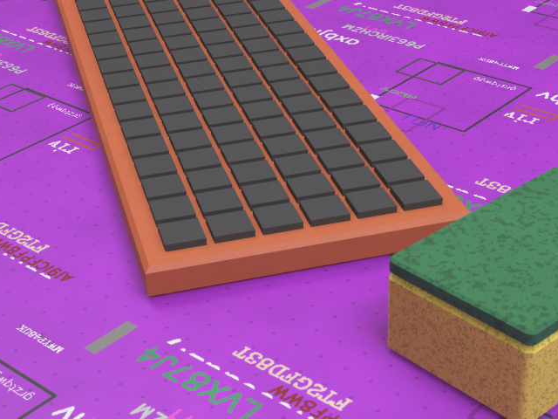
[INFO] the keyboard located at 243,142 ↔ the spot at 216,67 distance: 9.2 cm
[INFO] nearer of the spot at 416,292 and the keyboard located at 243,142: the spot at 416,292
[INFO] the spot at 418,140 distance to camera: 53.4 cm
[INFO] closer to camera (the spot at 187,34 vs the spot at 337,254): the spot at 337,254
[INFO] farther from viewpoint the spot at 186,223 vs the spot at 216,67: the spot at 216,67
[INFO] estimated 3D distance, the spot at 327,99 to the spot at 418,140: 4.6 cm
